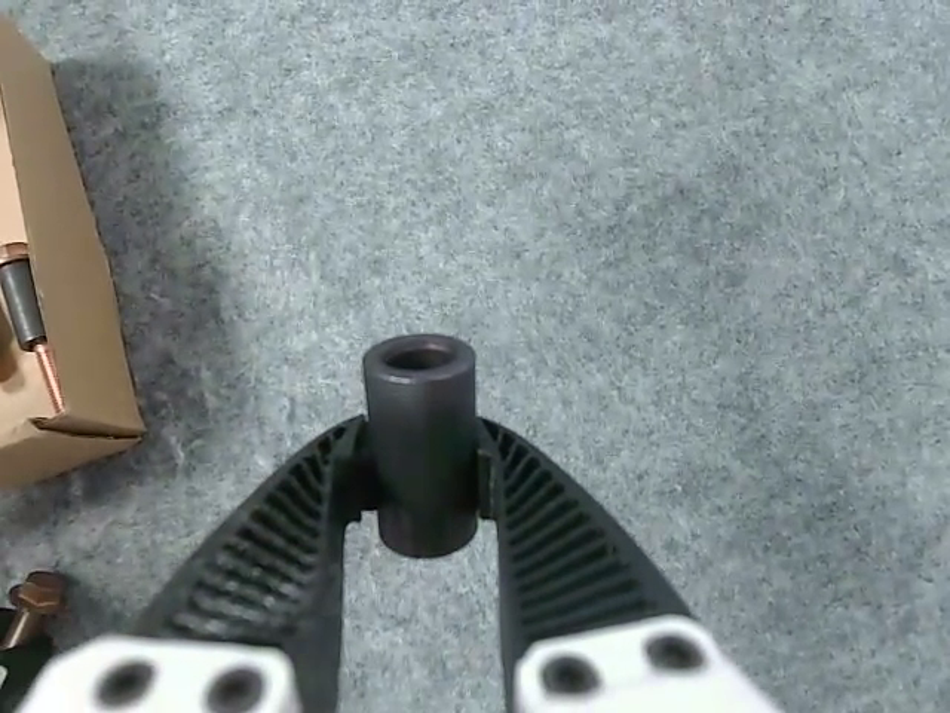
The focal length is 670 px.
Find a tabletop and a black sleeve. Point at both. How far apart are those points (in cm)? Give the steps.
Tabletop: pixel (713, 223), depth ~ 27.4 cm
Black sleeve: pixel (419, 403), depth ~ 11.8 cm
Offset in the image plane ~ 12.4 cm
Depth offset = 27.4 - 11.8 = 15.6 cm
Total distance = sqrt(offset in the image plane**2 + depth offset**2) = sqrt(12.4**2 + 15.6**2) = 19.9 cm
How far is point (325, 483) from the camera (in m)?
0.11
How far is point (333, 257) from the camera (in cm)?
28.0
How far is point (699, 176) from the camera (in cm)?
27.8
